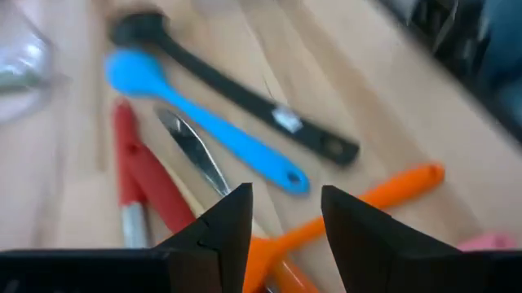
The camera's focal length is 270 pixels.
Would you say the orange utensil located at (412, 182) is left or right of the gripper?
The answer is right.
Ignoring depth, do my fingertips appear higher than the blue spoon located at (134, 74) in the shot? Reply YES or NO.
NO.
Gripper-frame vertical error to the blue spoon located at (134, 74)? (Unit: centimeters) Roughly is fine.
You'd move 3 centimeters up.
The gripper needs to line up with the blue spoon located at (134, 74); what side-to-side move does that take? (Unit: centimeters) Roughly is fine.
About 15 centimeters to the left, I think.
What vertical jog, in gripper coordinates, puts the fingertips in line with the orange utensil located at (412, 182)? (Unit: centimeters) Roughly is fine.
Move the gripper 3 centimeters down.
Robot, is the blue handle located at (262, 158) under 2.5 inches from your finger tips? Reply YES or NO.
NO
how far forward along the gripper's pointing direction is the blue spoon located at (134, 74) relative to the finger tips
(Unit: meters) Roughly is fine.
0.20 meters or so.
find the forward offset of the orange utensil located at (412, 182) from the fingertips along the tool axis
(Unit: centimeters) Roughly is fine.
Estimated 7 centimeters.
